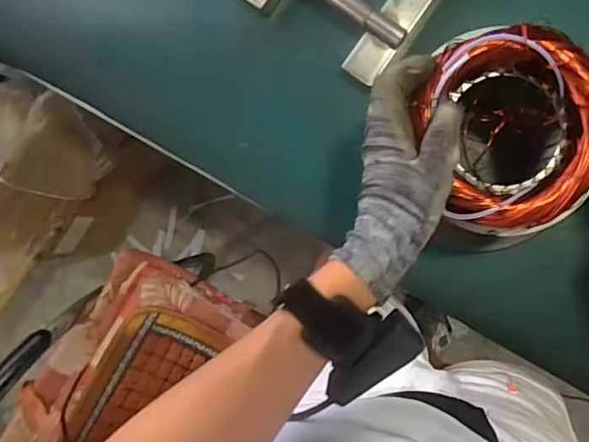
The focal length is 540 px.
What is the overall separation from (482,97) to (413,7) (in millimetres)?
113

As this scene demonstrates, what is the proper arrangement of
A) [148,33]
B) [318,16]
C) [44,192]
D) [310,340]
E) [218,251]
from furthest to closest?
[218,251]
[44,192]
[148,33]
[318,16]
[310,340]

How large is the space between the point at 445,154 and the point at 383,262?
79 millimetres

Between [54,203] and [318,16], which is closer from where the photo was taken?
[318,16]

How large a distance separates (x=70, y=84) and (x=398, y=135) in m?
0.45

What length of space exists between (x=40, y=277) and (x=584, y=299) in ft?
4.07

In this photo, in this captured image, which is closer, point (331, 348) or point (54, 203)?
point (331, 348)

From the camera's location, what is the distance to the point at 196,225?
135.0cm

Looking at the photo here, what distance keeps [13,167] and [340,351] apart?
84.4cm

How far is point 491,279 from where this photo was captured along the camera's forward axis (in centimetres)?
55.4

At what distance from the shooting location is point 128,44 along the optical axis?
63.3cm

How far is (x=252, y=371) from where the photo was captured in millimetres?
320

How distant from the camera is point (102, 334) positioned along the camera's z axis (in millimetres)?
855

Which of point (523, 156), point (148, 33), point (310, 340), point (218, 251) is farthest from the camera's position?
point (218, 251)

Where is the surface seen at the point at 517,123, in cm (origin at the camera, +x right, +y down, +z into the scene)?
(22.2, -9.7, 49.6)

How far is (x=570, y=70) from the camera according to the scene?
341 mm

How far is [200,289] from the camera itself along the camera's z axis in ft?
2.87

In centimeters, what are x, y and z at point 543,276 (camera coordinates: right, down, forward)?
(26.4, 5.8, 53.2)

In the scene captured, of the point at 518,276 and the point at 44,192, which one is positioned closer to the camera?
the point at 518,276

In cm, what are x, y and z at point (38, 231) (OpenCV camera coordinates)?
(-44.8, 1.4, 107.3)

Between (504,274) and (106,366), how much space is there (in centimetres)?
57.3

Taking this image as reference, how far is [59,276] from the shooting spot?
1413mm

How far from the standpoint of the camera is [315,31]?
57.4 cm
